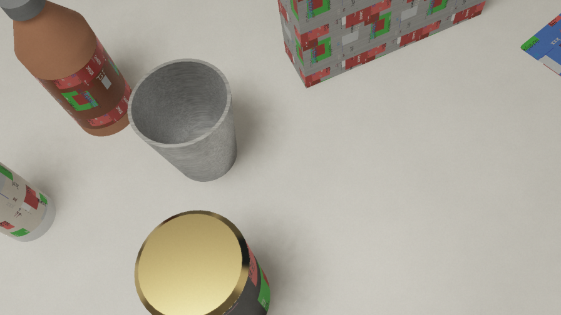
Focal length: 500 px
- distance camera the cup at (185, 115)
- 18.0 inches
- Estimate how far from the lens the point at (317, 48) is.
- 17.5 inches
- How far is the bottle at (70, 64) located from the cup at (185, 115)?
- 4.2 inches
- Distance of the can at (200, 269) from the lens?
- 12.0 inches
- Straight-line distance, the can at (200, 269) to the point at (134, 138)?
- 8.7 inches
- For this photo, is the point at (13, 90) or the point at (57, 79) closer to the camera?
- the point at (57, 79)
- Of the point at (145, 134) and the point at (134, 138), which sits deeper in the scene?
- the point at (134, 138)
